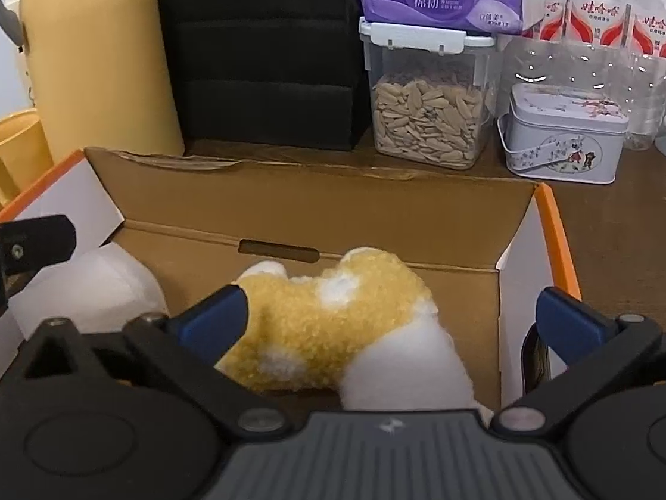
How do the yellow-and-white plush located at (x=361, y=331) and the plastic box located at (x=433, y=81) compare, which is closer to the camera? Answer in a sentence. In the comparison between the yellow-and-white plush located at (x=361, y=331) and the plastic box located at (x=433, y=81), the closer to the camera is the yellow-and-white plush.
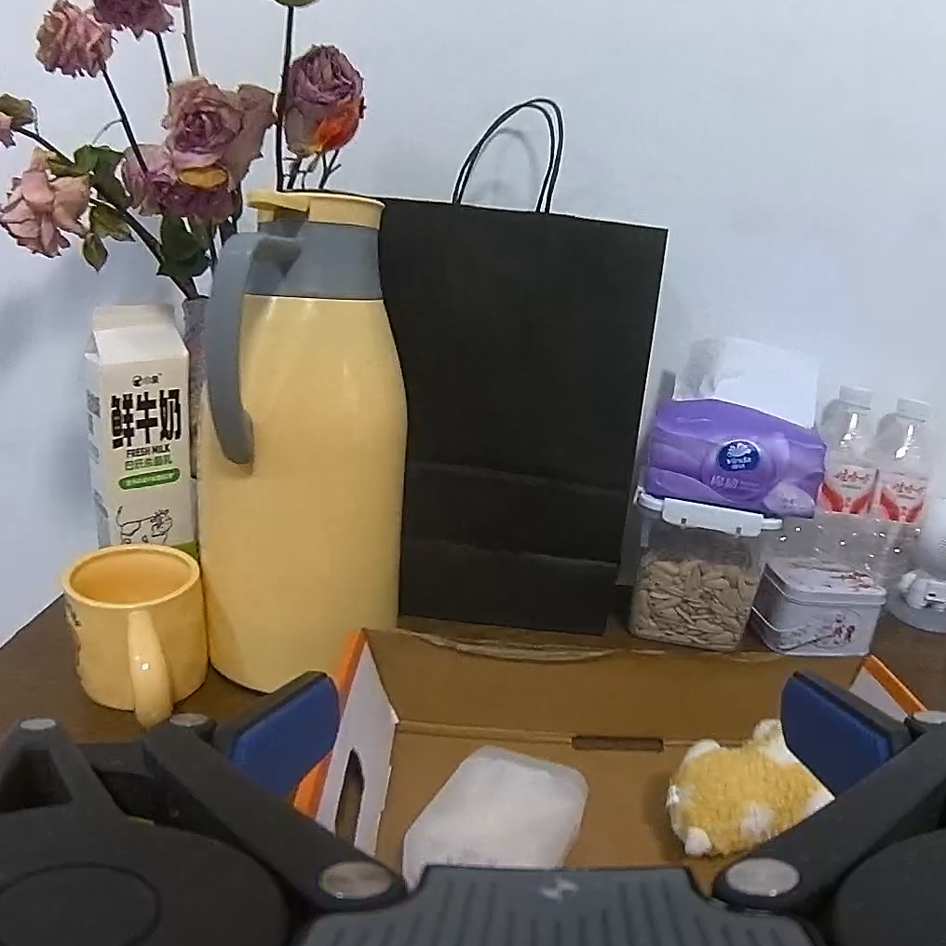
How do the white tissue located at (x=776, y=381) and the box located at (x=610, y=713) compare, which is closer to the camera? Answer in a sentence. In the comparison between the white tissue located at (x=776, y=381) and the box located at (x=610, y=713), the closer to the camera is the box.
